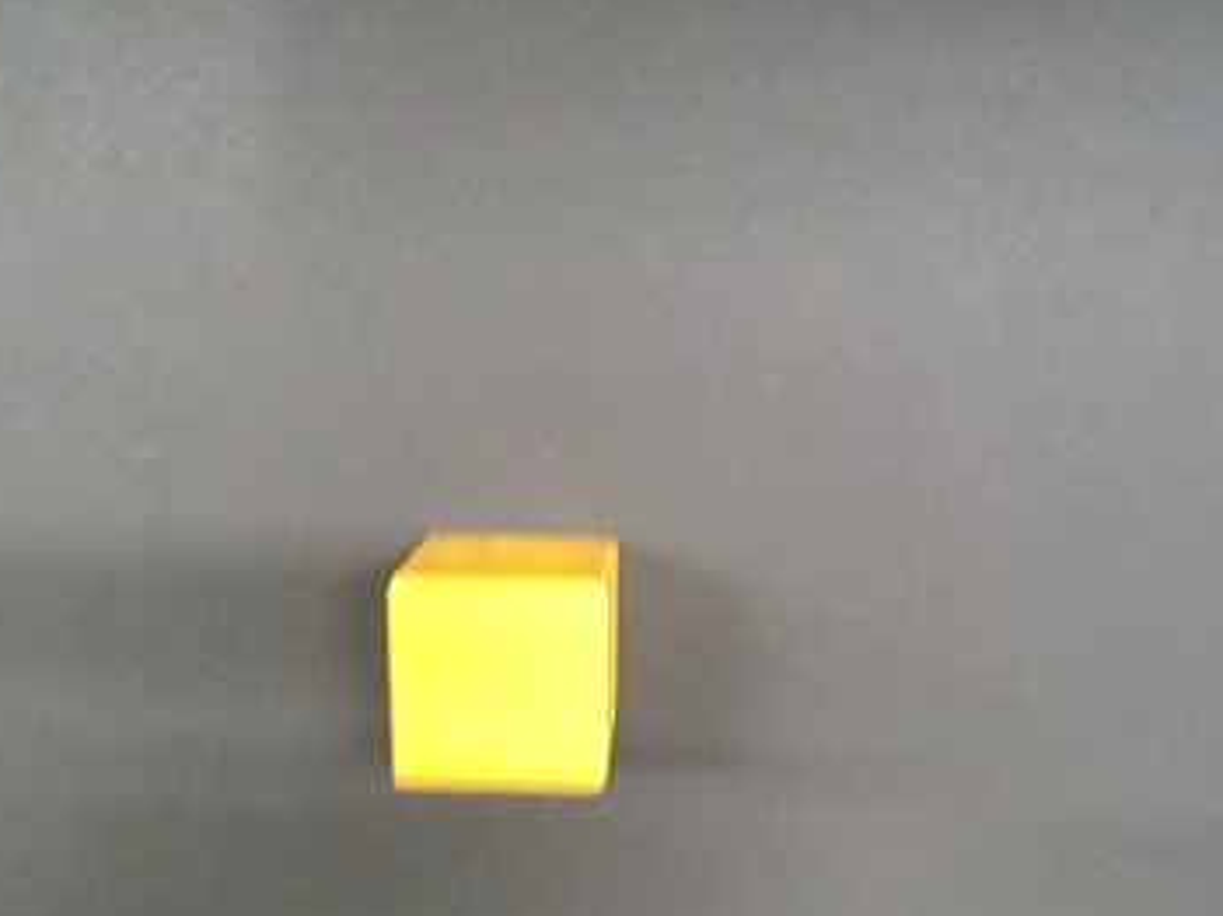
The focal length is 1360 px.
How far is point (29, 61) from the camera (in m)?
0.318
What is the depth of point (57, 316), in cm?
33.1
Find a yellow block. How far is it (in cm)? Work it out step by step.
Position in the image: (497, 617)
Opposite edges: (389, 666), (616, 666)
Apparent span = 616 - 389 = 227 px
Real span ≈ 4.9 cm
Distance from the camera = focal length × real span / apparent span = 1360 × 4.9 / 227 = 29.4 cm
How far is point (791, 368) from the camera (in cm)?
33.0
